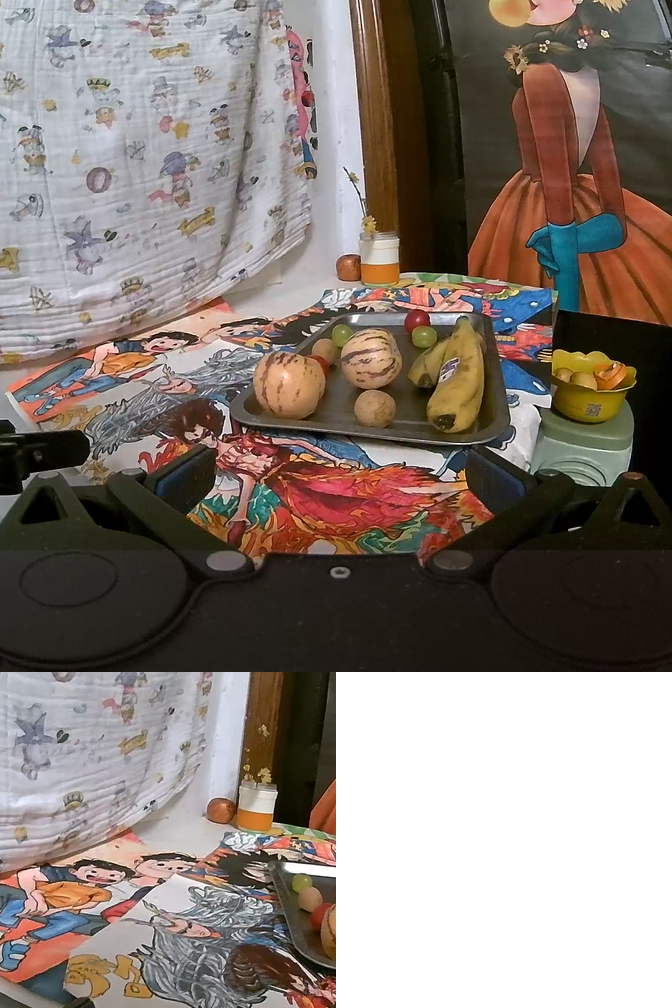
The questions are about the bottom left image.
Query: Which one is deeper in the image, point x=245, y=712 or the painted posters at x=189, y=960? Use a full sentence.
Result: Of the painted posters at x=189, y=960 and point x=245, y=712, the one farther from the camera is point x=245, y=712.
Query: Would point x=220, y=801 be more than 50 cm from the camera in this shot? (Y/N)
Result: Y.
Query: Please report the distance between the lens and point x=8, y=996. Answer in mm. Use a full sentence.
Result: Point x=8, y=996 has a depth from the camera of 199 mm.
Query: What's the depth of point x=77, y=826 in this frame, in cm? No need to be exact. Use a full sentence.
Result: From the lens, point x=77, y=826 is about 42 cm away.
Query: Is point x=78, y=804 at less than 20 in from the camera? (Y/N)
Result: Y.
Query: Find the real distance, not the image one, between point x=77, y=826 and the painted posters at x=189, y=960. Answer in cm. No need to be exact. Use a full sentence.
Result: Going straight from point x=77, y=826 to the painted posters at x=189, y=960 covers 23 cm.
